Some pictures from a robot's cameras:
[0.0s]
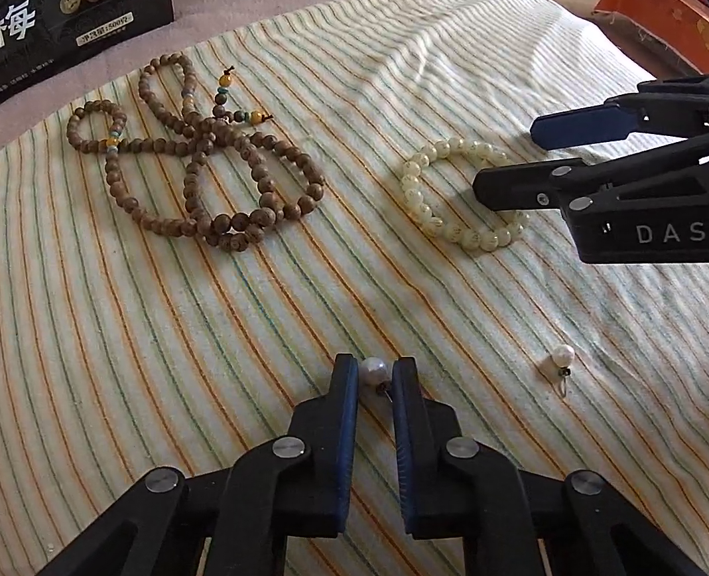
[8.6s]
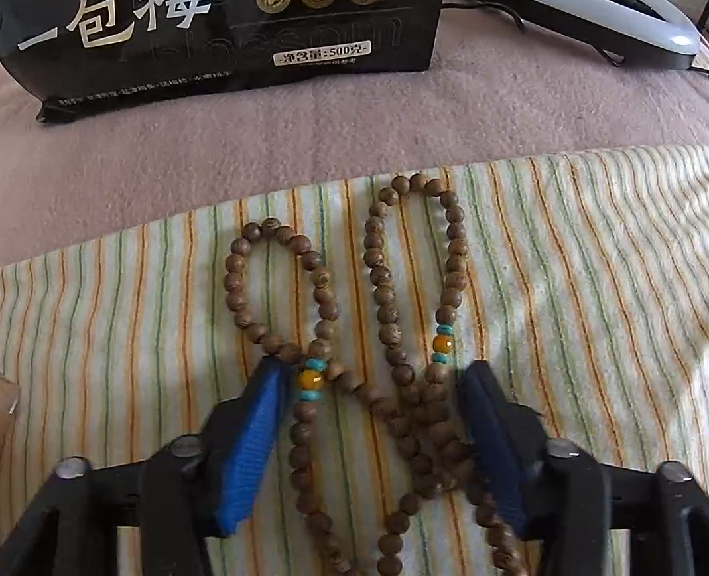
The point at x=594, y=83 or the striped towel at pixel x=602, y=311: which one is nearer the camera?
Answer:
the striped towel at pixel x=602, y=311
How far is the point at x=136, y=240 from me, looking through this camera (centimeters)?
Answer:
about 13.4 cm
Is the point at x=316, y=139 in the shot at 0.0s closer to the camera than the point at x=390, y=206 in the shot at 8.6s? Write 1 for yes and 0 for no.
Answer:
0
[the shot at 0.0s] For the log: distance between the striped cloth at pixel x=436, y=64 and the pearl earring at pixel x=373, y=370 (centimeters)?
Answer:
about 18.9 cm
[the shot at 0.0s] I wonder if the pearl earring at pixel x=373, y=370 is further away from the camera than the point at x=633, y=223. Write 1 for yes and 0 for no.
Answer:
1
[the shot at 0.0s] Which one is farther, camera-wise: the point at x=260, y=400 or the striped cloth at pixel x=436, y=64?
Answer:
the striped cloth at pixel x=436, y=64
